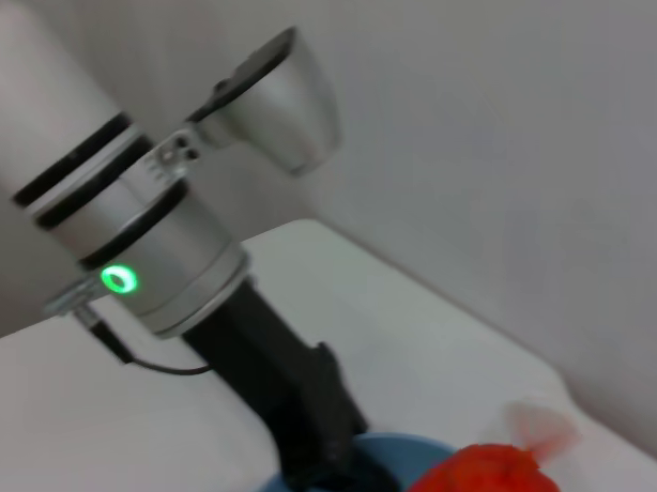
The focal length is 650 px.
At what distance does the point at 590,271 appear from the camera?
17.89 inches

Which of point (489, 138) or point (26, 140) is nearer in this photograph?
point (26, 140)

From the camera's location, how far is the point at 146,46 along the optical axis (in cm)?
105.4

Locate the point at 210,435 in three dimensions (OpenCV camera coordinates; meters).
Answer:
(-0.091, 0.147, 0.504)

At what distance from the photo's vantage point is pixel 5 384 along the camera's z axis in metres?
0.596

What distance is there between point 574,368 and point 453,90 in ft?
0.769

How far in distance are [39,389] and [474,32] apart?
1.546 ft

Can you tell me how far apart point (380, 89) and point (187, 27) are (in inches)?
16.32

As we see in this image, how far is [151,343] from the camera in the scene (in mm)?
618

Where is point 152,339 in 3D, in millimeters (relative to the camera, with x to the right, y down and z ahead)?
(-168, 90, 623)

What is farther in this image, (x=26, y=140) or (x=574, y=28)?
(x=574, y=28)

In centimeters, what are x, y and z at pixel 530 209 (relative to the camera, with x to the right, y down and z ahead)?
(14.8, -2.7, 47.8)

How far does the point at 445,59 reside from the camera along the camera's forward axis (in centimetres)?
48.7

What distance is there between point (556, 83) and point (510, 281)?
178 millimetres

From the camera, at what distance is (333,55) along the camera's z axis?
0.608m

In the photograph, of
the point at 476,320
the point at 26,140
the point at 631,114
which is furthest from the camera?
the point at 476,320

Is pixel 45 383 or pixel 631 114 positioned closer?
pixel 631 114

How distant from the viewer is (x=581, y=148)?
1.368ft

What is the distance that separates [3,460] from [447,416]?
0.348 metres

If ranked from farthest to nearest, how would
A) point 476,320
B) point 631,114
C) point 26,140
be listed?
point 476,320
point 631,114
point 26,140

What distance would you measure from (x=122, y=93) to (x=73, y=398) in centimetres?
87.5

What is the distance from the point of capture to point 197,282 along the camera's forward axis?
0.309m

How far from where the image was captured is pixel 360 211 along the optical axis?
2.277ft
